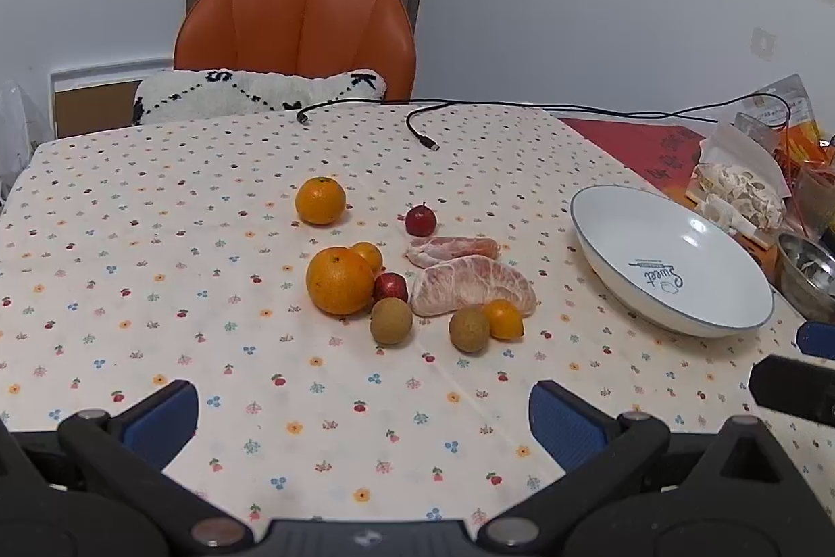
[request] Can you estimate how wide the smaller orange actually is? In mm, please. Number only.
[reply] 40
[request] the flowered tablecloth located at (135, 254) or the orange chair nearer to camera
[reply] flowered tablecloth
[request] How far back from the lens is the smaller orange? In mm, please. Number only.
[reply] 380
